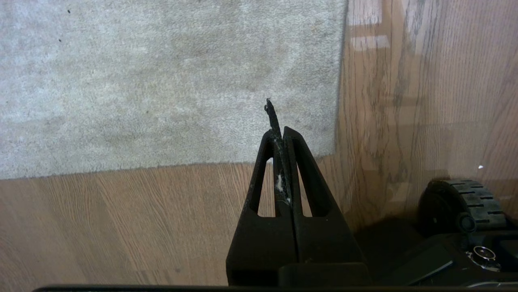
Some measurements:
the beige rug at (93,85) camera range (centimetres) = 44
